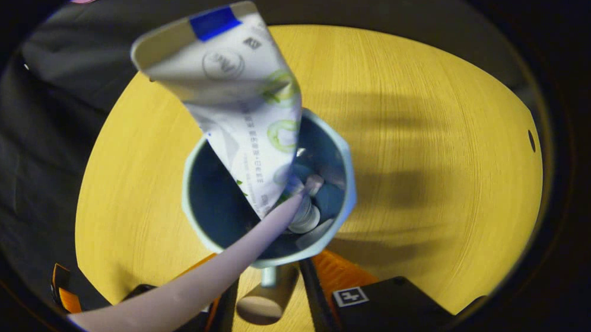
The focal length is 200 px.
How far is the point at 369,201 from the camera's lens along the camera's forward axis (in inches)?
6.61

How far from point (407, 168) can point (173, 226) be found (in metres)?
0.254

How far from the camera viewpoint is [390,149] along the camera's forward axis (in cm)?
17.7

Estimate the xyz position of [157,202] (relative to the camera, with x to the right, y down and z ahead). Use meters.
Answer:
(-0.156, 0.049, 0.172)

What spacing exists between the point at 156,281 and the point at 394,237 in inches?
10.86

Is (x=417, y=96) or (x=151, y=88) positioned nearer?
(x=417, y=96)

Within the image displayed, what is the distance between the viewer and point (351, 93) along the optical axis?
195mm

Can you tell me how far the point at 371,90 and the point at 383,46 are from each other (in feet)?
0.435

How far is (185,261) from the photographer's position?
0.500 ft

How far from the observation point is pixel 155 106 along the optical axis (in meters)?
0.222

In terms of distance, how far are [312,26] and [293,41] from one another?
72mm

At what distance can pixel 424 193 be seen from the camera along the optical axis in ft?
0.530

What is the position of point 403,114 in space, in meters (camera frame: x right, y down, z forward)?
(0.126, -0.066, 0.186)

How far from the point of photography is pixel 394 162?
0.569 ft

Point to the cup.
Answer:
[219,204]

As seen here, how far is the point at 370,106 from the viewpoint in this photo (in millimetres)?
190
